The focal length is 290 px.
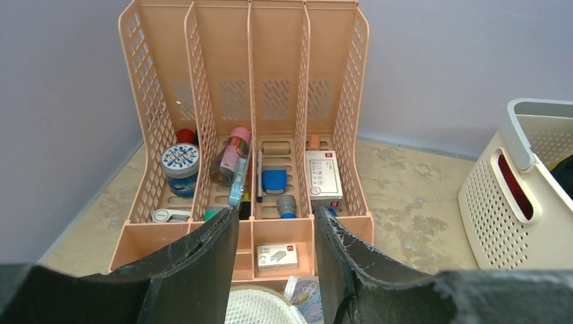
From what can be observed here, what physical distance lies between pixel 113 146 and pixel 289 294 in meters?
0.450

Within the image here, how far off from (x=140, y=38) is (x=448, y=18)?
477 mm

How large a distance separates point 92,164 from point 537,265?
0.682 meters

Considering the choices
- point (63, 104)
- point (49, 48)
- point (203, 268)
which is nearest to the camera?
point (203, 268)

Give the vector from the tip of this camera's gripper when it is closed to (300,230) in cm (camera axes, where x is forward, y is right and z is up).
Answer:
(25.1, 2.1, -6.6)

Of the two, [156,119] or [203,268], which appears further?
[156,119]

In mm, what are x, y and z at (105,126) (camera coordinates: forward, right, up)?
(537, -344, 72)

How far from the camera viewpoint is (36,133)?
41.0 centimetres

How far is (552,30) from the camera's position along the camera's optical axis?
44.7 centimetres

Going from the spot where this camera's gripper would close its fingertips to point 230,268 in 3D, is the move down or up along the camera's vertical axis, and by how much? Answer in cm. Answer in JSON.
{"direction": "down", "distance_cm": 2.1}

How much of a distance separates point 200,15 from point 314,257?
386 millimetres

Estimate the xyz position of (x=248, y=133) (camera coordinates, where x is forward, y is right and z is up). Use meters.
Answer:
(0.566, -0.082, 0.060)

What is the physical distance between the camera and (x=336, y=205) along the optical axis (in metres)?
0.461

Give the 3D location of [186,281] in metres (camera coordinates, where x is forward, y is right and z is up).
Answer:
(0.072, -0.026, -0.029)

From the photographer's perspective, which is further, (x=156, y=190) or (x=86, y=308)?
(x=156, y=190)

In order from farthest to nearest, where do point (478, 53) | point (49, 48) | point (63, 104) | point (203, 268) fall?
point (478, 53)
point (63, 104)
point (49, 48)
point (203, 268)

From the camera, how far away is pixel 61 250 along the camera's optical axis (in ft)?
1.412

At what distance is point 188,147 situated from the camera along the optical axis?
0.487 metres

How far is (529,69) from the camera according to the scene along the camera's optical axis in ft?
1.610

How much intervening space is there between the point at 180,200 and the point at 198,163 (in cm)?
8.0

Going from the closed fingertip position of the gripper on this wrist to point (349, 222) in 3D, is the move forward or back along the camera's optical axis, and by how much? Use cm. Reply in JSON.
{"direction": "forward", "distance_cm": 24.9}

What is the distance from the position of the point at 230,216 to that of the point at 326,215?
0.041 metres

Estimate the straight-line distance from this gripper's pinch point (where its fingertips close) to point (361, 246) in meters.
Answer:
0.064

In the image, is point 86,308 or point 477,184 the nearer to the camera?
point 86,308

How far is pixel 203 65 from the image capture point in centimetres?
46.5

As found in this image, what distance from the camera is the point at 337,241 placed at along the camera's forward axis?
0.096 metres

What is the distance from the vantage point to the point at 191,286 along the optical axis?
0.076m
